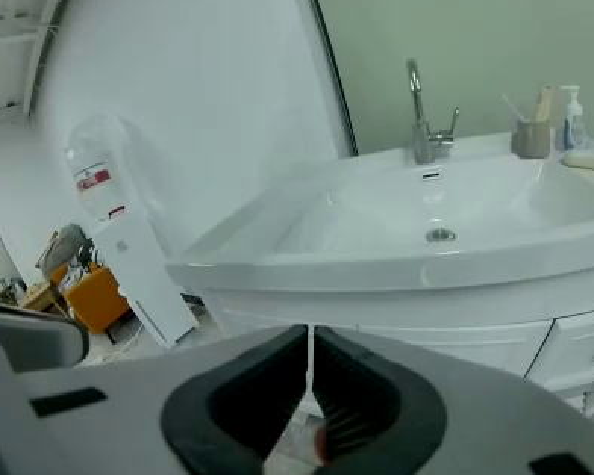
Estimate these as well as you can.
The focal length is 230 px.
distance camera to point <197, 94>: 77.9 centimetres
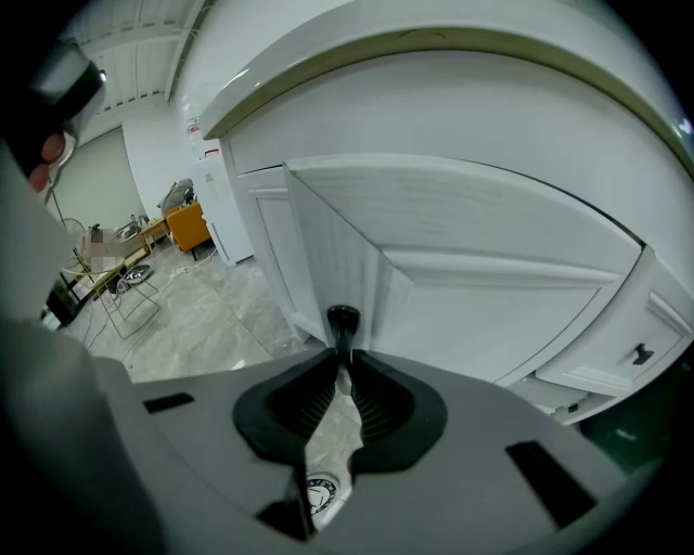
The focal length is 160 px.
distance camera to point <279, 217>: 26.9 centimetres
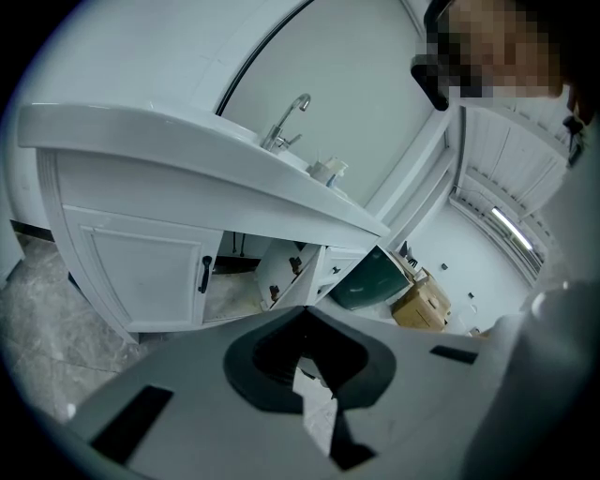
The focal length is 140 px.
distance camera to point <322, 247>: 40.8 centimetres
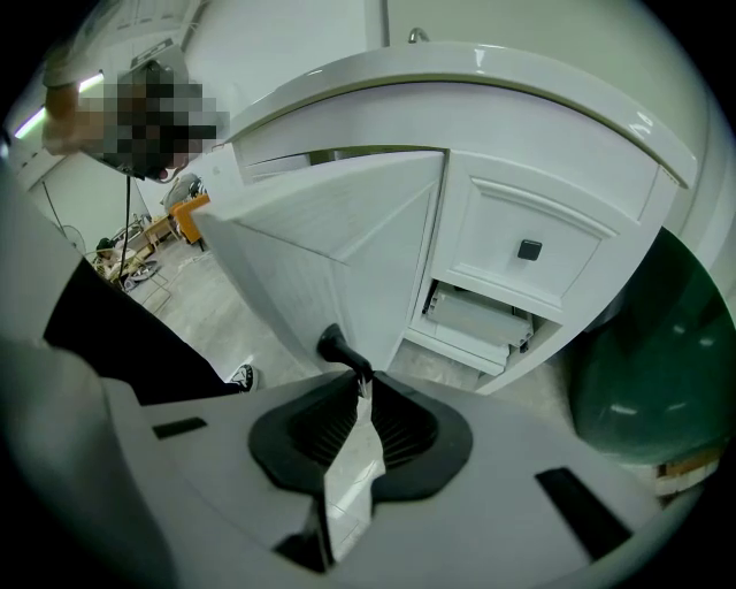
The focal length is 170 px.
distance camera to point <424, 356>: 62.2 centimetres
